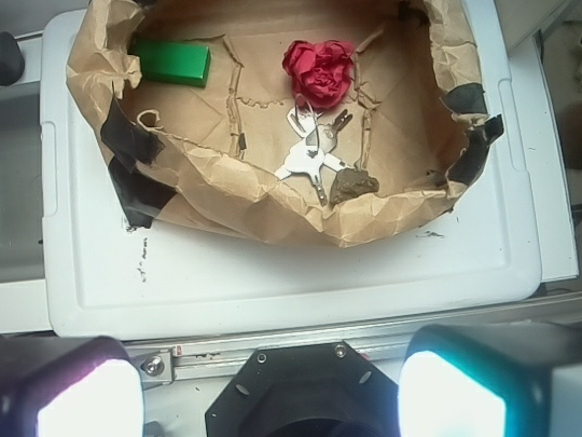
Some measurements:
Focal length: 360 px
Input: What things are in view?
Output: A brown paper bag with black tape, a green block, a crumpled red object, some white and dark metal pieces that look like keys, a brown lump and a white plastic surface.
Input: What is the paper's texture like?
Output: The brown paper is creased and wrinkled, with rough, torn edges.
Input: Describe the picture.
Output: An open brown paper bag patched with black tape lies on a white plastic surface, holding a green block, a crumpled red object, a key-like bunch and a brown lump.
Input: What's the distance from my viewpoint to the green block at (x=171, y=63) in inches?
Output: 11.5
